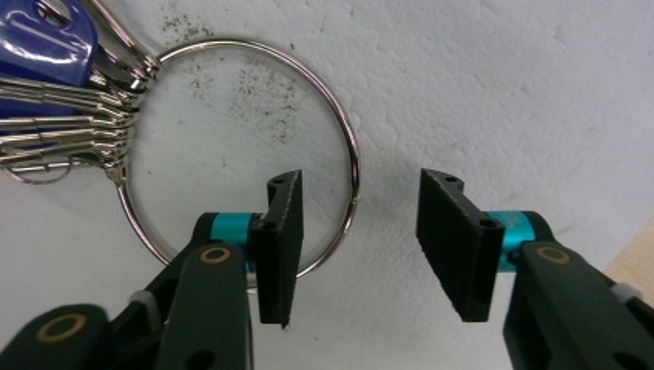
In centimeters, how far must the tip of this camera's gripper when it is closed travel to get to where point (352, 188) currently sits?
0.8

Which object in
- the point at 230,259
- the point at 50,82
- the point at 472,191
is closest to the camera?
the point at 230,259

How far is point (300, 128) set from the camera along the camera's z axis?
0.11 m

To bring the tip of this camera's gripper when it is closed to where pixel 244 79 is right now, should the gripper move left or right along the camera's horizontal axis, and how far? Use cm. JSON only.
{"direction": "left", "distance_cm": 3.5}

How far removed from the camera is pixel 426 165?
112 mm

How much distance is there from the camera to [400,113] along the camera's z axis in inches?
4.25

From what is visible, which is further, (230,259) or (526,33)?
(526,33)

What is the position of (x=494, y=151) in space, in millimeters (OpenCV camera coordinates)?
(56, -11, 110)

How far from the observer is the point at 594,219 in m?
0.11

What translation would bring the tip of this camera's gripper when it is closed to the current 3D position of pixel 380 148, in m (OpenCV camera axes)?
(0.009, -0.021, -0.001)

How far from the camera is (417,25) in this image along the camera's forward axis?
0.10 metres

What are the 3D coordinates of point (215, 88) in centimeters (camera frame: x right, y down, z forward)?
(-3.6, -3.2, 10.8)

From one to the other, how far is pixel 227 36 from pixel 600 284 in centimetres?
11.1

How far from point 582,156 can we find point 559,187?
0.01 meters

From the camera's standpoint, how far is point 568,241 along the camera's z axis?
11.7 centimetres

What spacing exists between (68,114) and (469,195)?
129 mm

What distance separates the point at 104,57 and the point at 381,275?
11.6 cm

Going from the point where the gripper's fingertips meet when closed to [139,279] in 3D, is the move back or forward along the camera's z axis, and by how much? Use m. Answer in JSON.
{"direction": "forward", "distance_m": 0.019}

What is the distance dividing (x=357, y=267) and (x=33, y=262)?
0.418 feet

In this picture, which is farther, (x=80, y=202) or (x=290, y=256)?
(x=80, y=202)

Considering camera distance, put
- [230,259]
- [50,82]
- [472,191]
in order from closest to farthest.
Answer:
[230,259] → [50,82] → [472,191]

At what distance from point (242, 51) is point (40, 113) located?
60 millimetres

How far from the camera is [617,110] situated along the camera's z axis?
10.4 cm

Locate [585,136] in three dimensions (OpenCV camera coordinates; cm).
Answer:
(8.3, -1.6, 10.7)

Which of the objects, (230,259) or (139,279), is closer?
(230,259)

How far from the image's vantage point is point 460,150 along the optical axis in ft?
0.36

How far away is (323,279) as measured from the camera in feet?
0.42
